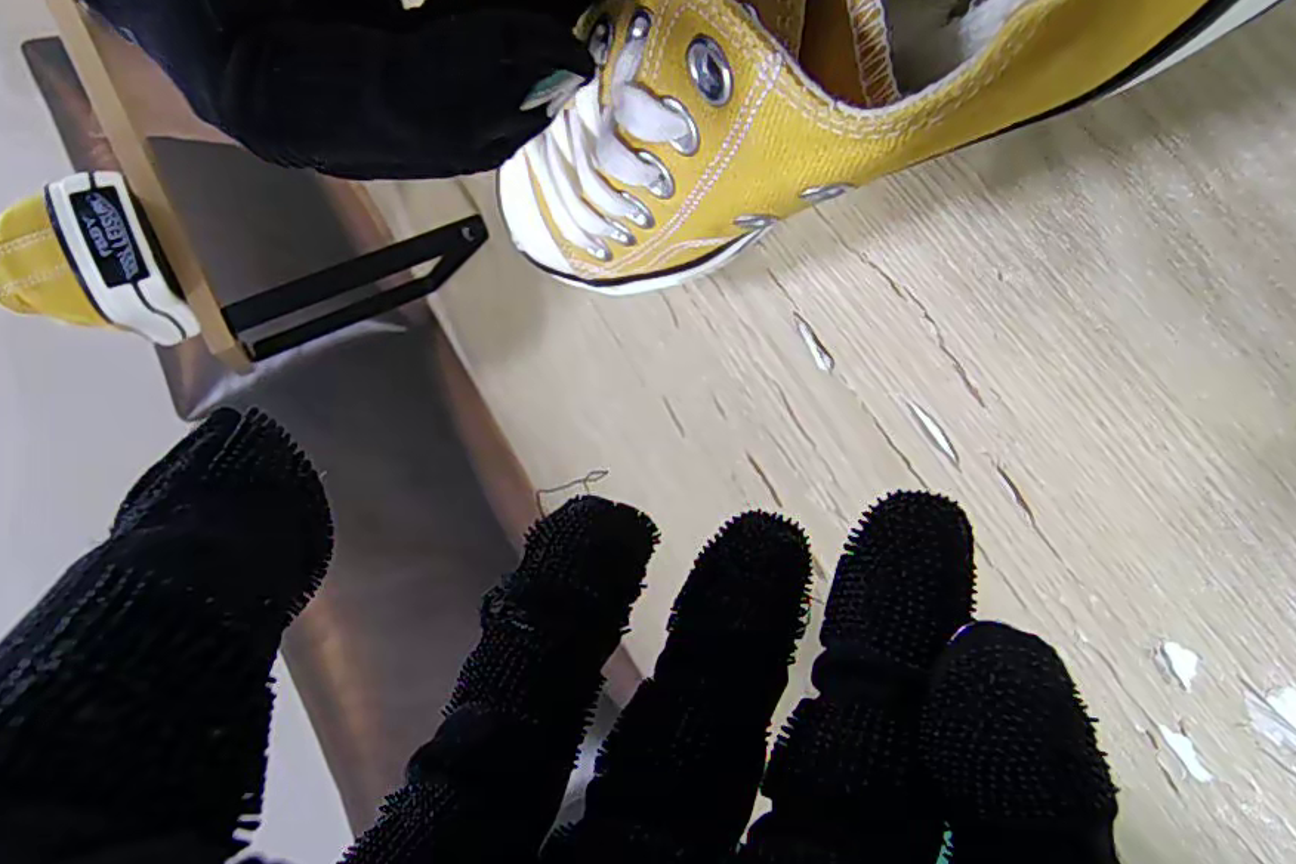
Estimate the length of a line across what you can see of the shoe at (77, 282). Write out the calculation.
Actual span ~ 6.6 cm
Endpoints: (20, 313), (154, 242)
Apparent span = sqrt((154 - 20)**2 + (313 - 242)**2) = 152 px
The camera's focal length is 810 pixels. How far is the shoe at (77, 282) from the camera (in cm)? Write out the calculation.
Depth = focal length * actual span / apparent span = 810 * 6.6 / 152 = 35.2 cm
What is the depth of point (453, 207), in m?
0.49
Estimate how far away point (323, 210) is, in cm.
72.7
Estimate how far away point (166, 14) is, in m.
0.13
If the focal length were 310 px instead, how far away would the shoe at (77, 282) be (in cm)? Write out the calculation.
Depth = focal length * actual span / apparent span = 310 * 6.6 / 152 = 13.5 cm
